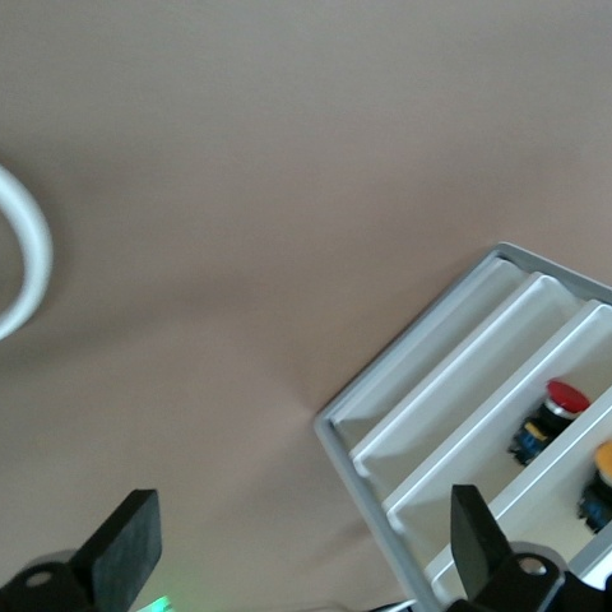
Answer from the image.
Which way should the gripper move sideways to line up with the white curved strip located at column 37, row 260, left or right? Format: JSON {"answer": "left"}
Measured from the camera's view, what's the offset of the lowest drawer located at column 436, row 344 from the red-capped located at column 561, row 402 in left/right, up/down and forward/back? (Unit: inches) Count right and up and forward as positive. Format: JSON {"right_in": -3.3, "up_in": 1.6, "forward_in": 4.3}
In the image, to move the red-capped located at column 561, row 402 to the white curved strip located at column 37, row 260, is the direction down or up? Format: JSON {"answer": "up"}
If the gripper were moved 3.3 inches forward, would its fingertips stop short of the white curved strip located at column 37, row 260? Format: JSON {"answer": true}
